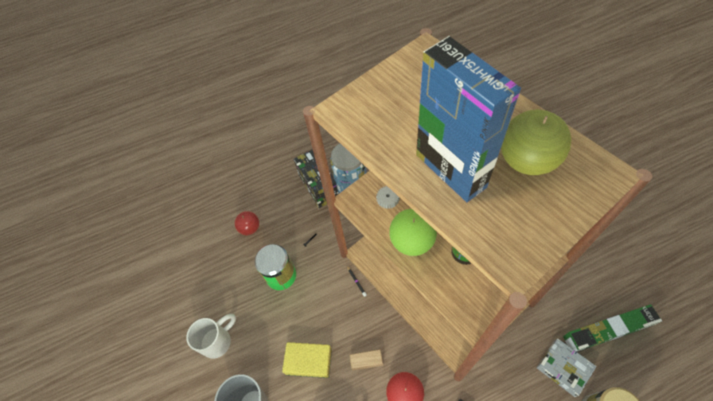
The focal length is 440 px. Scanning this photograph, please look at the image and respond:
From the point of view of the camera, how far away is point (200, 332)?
0.978 m

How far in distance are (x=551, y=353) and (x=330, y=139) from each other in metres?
0.769

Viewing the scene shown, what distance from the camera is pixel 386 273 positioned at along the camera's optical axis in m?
1.032

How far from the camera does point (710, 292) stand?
96.6cm

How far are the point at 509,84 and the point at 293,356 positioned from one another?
73.7 centimetres

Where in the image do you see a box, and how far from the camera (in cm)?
(612, 328), 90.4 cm

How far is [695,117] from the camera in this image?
1.205m

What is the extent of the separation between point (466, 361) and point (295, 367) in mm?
362

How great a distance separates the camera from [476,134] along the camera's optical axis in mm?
437

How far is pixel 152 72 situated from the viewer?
146.0 centimetres

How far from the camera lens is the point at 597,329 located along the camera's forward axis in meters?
0.904

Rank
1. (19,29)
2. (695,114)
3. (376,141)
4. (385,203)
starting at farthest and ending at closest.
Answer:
(19,29) → (695,114) → (385,203) → (376,141)

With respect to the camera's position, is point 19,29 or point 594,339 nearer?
point 594,339

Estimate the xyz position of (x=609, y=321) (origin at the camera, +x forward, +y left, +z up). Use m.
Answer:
(0.910, -0.524, -0.251)

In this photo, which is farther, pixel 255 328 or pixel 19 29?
pixel 19 29

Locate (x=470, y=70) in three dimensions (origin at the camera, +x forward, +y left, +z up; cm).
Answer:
(41.2, -10.7, 12.2)

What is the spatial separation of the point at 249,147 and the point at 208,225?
261mm

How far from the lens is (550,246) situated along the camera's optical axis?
1.642 feet
